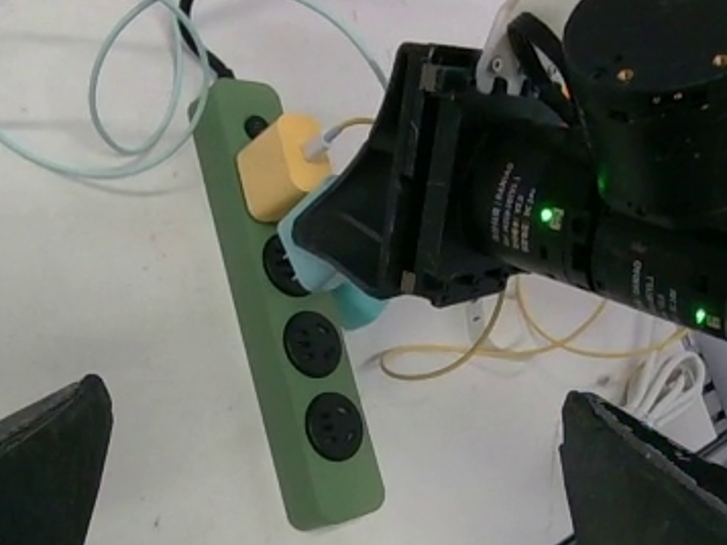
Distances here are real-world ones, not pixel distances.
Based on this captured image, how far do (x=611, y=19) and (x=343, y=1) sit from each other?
405 mm

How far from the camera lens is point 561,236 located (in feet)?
0.906

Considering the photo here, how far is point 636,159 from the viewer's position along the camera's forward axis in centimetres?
20.8

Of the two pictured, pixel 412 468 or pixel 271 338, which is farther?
pixel 412 468

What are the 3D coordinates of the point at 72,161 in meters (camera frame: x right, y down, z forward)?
(-0.146, -0.055, 0.401)

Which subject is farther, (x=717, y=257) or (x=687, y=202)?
(x=717, y=257)

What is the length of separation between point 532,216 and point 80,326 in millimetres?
219

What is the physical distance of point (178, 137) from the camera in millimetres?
447

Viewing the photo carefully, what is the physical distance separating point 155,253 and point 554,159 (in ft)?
0.727

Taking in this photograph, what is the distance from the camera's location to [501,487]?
52.0cm

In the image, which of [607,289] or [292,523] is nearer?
[607,289]

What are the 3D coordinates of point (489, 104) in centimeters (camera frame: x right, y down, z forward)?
(4.7, -6.2, 29.7)

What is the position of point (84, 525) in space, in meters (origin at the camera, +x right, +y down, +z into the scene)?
(-0.049, 0.044, 0.136)

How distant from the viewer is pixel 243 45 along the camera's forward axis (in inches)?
19.82

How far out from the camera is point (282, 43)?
0.526 metres

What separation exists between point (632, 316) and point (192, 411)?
17.30 inches

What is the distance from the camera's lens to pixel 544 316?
610 millimetres

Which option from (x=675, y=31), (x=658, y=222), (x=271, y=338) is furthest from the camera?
(x=271, y=338)

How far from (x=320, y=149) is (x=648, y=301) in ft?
0.621

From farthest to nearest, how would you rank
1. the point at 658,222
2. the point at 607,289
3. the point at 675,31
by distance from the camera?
the point at 607,289 → the point at 658,222 → the point at 675,31

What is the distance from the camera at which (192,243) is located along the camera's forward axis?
0.430 m

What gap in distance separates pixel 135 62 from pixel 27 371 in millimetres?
187

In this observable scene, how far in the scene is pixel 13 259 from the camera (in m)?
0.365
